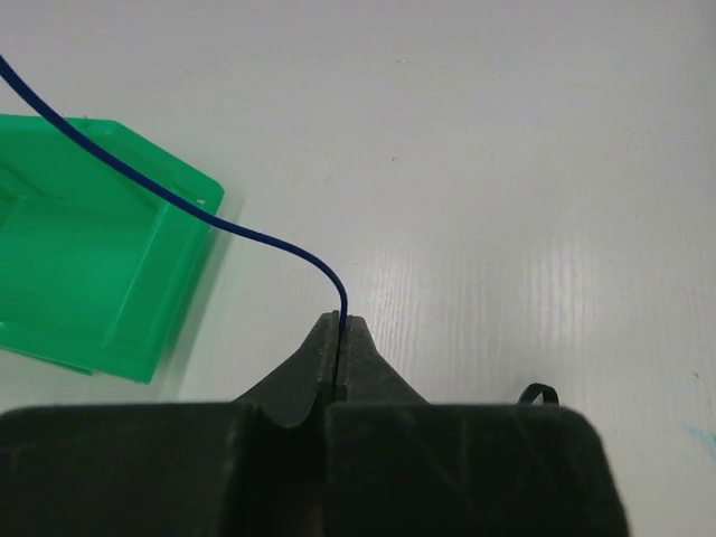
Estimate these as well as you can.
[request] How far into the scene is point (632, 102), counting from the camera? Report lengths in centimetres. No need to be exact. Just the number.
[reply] 28
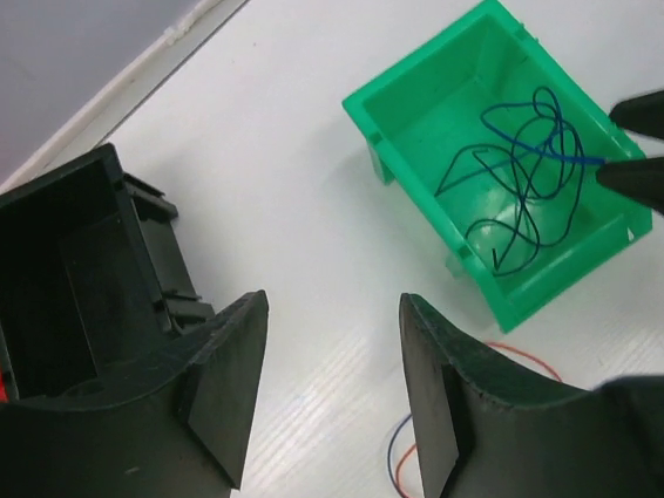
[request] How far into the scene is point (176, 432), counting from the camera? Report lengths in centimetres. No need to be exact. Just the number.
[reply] 7
